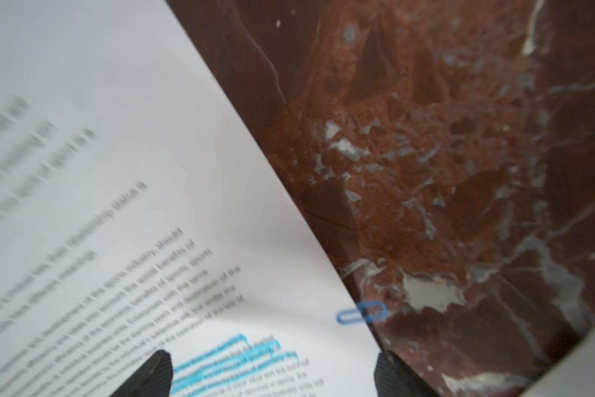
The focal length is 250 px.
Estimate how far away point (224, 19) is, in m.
0.100
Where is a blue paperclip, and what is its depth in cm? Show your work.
Location: (371, 317)
Endpoints: (336, 314), (386, 310)
Size in pixels = √((386 - 336)² + (314 - 310)²) = 50 px
Actual size ≈ 2.1 cm
Depth = focal length · actual size / size in pixels = 250 · 2.1 / 50 = 10.5 cm
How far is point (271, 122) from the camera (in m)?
0.103
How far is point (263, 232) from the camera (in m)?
0.106
